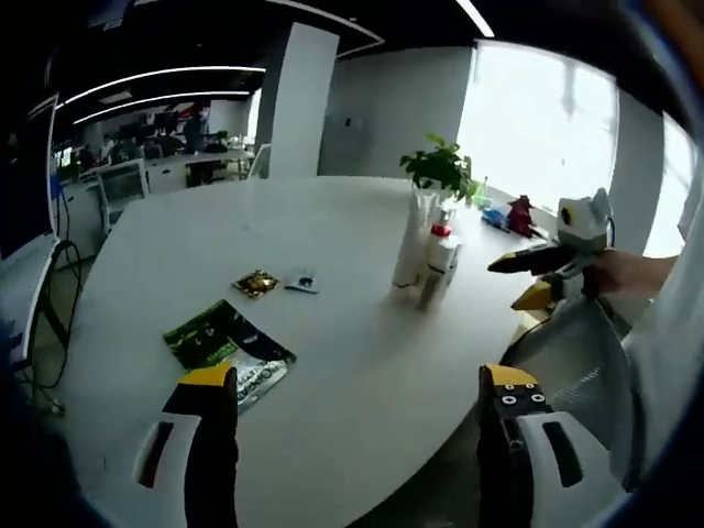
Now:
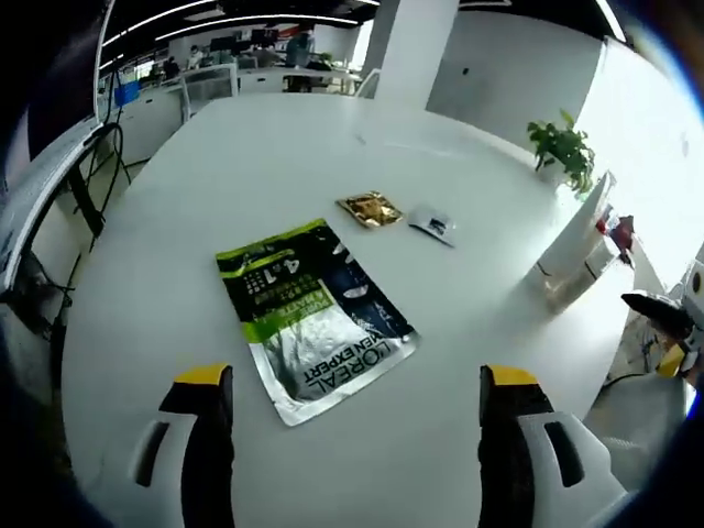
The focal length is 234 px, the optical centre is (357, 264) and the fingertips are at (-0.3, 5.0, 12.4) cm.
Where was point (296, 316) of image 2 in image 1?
[217, 359]
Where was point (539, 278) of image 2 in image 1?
[400, 291]
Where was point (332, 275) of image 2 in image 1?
[236, 332]
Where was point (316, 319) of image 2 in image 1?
[230, 358]
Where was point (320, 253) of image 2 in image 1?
[225, 321]
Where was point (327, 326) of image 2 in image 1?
[237, 361]
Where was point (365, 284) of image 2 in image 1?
[256, 333]
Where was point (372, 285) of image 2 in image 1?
[260, 332]
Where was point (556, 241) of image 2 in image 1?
[399, 259]
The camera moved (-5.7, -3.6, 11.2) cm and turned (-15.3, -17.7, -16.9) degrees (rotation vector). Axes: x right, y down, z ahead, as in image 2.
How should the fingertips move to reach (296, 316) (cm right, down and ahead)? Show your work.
Same point in image 1: (217, 359)
Lens distortion: too large to triangulate
Depth by eye ~ 17.0 cm
Right of the camera ~ -4.6 cm
Down from the camera ~ 3.9 cm
From the fingertips = (right, down, depth) - fingertips = (-4.6, 3.9, 17.0) - (-0.3, 5.0, 12.4) = (-4.3, -1.1, 4.6) cm
Between the fingers? no
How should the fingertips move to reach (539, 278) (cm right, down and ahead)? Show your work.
Same point in image 1: (400, 291)
Lens distortion: too large to triangulate
Depth by eye ~ 23.3 cm
Right of the camera ~ 23.5 cm
Down from the camera ~ 1.9 cm
From the fingertips = (right, down, depth) - fingertips = (23.5, 1.9, 23.3) - (-0.3, 5.0, 12.4) = (23.8, -3.1, 10.9) cm
Between the fingers? no
